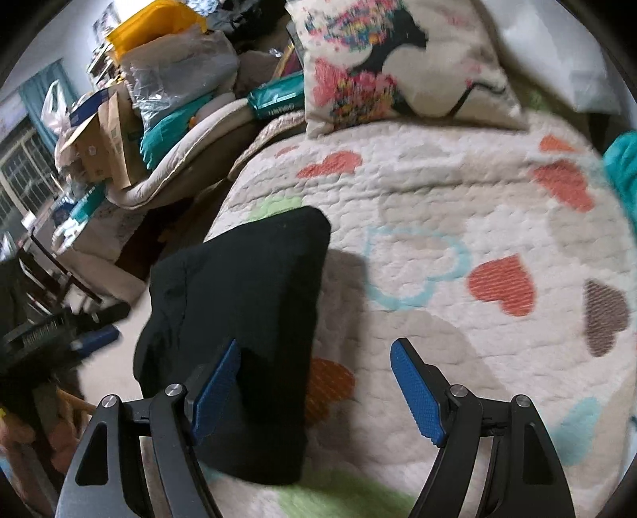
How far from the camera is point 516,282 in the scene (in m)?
0.151

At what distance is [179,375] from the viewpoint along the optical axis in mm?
151

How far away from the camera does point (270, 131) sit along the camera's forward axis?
438 millimetres

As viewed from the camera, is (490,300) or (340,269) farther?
(340,269)

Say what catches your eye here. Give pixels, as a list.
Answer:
- flower-print pillow (398, 68)
- white pillow (557, 52)

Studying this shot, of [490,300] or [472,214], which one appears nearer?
[490,300]

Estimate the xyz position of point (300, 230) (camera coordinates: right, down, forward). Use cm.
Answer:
(-1.1, -3.1, 17.3)

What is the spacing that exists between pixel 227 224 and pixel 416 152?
277 mm

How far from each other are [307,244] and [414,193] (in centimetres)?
14.7

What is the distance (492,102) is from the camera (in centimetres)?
21.3

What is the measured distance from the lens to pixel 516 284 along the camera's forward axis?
0.493 ft

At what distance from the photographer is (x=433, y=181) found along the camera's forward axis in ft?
0.748

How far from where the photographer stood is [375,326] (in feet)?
0.587

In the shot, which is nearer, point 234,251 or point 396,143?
point 234,251

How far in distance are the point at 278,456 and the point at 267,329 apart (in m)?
0.076

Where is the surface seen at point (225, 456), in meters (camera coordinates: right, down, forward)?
(-0.052, 0.105, 0.106)

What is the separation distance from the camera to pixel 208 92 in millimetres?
516

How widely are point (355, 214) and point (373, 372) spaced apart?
158 millimetres
